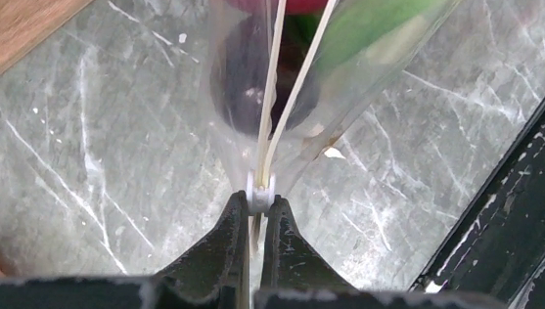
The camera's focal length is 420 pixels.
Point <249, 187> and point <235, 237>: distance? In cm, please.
3.5 cm
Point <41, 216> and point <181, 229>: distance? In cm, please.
11.2 cm
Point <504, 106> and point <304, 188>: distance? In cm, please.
16.5 cm
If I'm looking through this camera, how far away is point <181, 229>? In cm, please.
33.3 cm
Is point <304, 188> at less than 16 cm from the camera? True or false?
false
